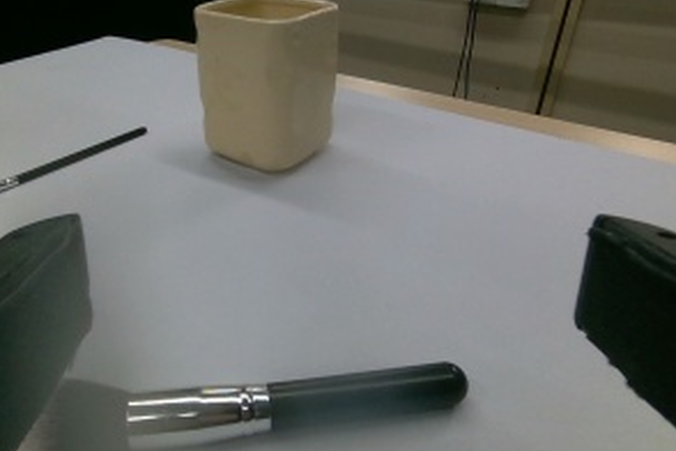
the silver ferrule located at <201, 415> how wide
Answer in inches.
0.8 inches
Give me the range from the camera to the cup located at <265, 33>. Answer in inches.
12.0 inches
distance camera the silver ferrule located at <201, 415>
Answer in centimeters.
18.0 centimeters
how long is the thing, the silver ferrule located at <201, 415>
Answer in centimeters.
5.1 centimeters
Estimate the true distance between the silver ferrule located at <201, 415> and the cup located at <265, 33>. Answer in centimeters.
21.9 centimeters
